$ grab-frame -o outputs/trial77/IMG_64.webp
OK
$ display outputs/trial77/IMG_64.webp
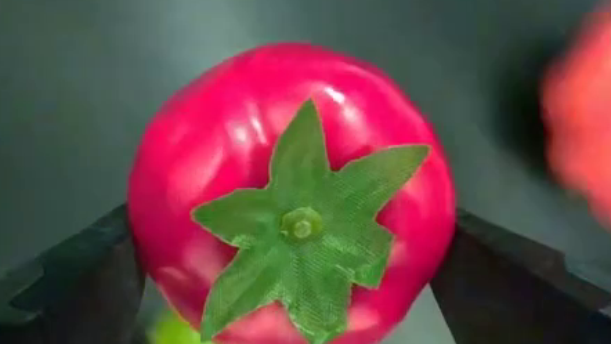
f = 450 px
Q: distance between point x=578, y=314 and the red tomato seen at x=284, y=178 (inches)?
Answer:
roughly 1.8 in
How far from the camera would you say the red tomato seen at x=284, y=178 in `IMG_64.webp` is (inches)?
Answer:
roughly 3.1 in
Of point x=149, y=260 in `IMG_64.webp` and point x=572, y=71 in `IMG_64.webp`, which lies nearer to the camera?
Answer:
point x=149, y=260 in `IMG_64.webp`
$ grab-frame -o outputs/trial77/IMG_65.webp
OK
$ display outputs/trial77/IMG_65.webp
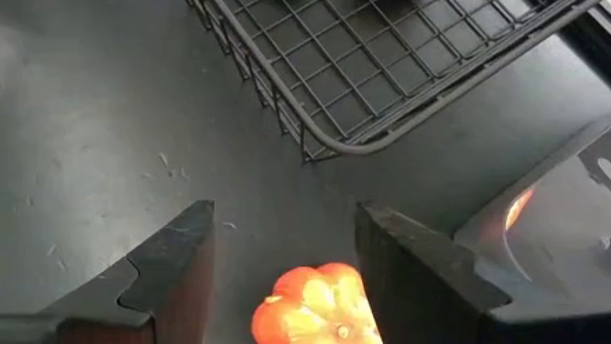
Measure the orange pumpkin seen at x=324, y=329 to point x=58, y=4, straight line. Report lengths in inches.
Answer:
roughly 12.0 in
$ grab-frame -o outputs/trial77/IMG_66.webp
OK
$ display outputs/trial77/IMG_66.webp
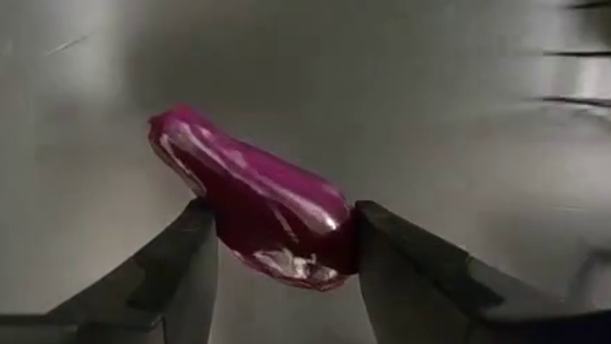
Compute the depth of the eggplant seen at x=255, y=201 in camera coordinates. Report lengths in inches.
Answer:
roughly 3.9 in
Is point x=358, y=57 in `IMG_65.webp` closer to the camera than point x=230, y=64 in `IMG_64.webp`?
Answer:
no
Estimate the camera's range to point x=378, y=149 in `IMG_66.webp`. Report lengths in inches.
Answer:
roughly 9.8 in
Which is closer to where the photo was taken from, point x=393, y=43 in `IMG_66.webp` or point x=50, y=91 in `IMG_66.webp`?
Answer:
point x=50, y=91 in `IMG_66.webp`
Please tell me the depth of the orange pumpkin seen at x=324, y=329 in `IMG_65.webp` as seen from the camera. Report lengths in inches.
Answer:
roughly 9.2 in
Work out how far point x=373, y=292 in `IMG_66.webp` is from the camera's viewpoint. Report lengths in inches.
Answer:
roughly 3.8 in
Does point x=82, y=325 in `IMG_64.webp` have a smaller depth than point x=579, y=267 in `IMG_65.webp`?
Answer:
yes
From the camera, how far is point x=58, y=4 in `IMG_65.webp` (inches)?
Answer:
roughly 12.9 in
